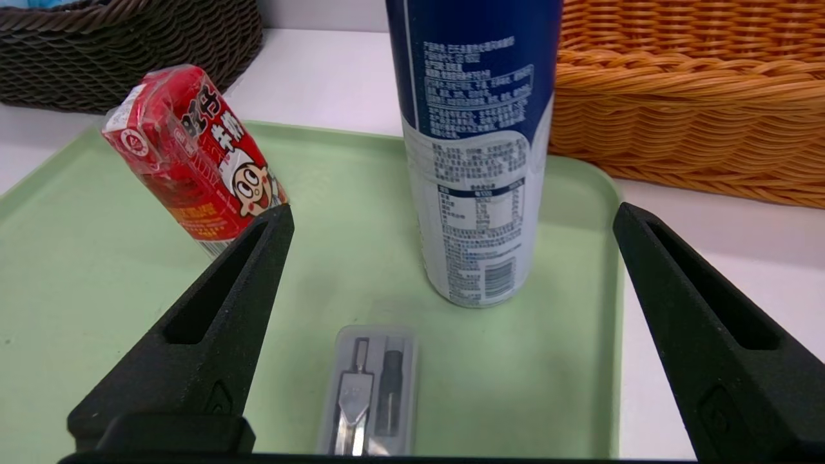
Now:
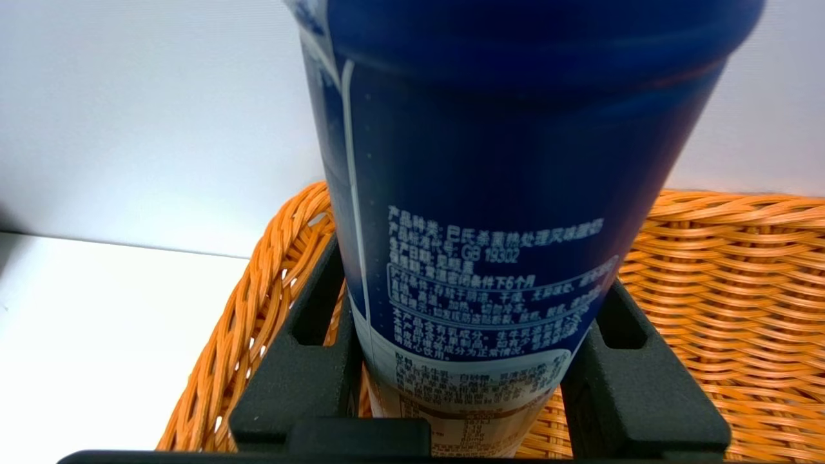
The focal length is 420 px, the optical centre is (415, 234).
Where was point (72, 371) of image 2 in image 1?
[333, 83]
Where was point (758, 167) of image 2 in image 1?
out of view
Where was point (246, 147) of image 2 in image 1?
out of view
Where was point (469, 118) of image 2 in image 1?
moved
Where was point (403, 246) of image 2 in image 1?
on the gripper
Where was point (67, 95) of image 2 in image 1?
out of view
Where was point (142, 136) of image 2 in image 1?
out of view
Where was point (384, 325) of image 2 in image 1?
on the gripper
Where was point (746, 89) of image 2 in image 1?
out of view
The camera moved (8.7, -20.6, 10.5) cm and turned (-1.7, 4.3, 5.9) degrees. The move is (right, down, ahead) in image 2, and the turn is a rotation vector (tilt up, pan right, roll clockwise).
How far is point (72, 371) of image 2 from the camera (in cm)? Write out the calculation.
Match in image 1: (333, 83)
Lens distortion: small
With the camera's turn undone = (333, 83) rotated by (1.7, -4.3, -5.9) degrees = (282, 77)
Shift in y = 77 − 371 = -294 px
Pixels from centre = 77 − 234 = -157 px
Depth = (focal length × move down − pixels from centre × move ahead) ÷ shift = (420 × (-20.6) − (-157) × 10.5) ÷ (-294) = (-8652 − (-1648.5)) ÷ (-294) = -7003.5 ÷ (-294) = 23.8 cm
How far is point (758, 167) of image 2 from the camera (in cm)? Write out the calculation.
Match in image 1: out of view, so can't triangulate
Depth ≈ 14.8 cm
